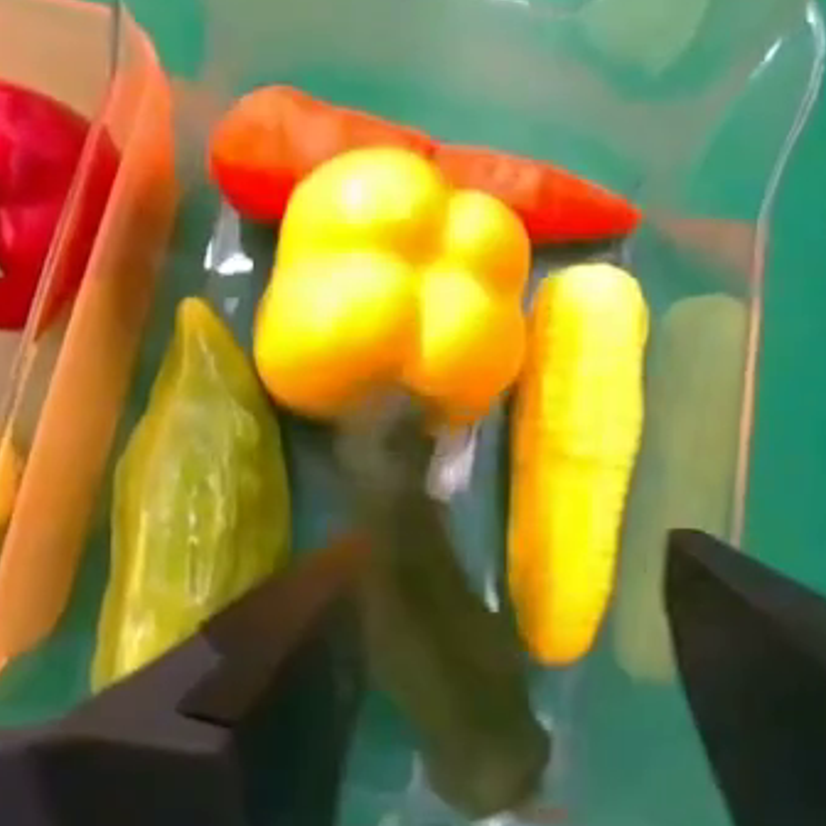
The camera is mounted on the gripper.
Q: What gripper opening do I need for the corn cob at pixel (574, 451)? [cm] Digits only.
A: 3.7
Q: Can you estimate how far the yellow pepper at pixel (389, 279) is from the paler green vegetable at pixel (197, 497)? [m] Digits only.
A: 0.075
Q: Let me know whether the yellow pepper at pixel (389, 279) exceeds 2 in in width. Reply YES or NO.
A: YES
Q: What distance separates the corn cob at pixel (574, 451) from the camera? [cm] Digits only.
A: 23.2
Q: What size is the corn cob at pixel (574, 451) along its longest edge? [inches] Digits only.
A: 4.8
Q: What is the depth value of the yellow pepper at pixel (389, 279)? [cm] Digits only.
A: 18.6
